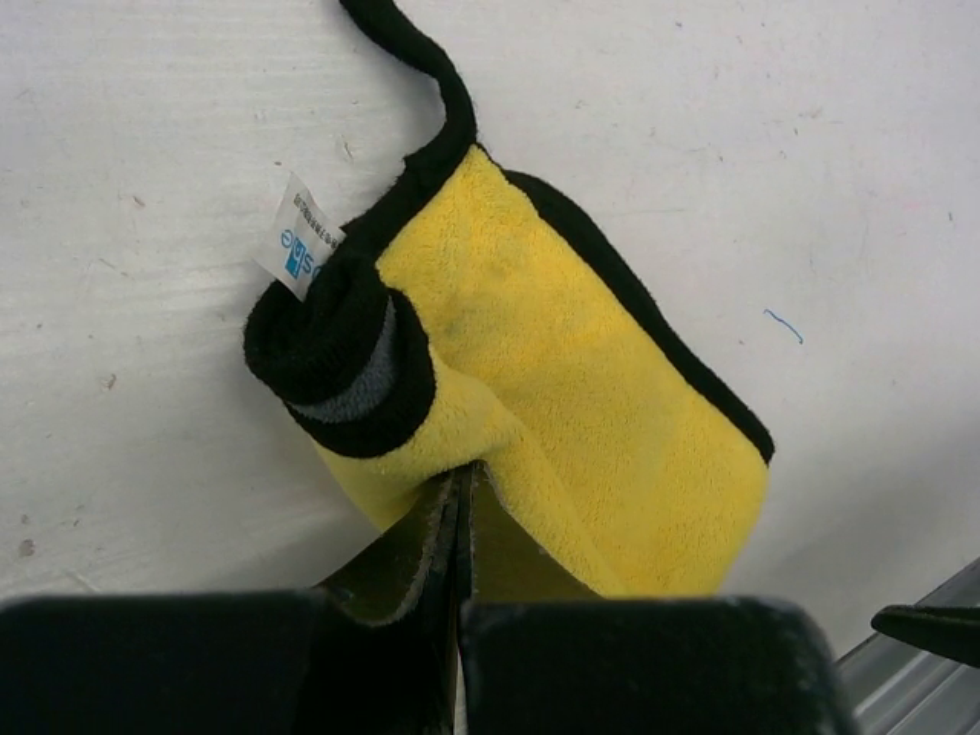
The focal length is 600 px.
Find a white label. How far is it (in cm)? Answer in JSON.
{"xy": [300, 241], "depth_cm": 12.8}
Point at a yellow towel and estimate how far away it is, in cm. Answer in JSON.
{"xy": [475, 325], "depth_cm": 15.2}
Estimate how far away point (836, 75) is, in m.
0.25
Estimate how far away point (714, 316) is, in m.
0.21
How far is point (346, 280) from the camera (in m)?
0.12
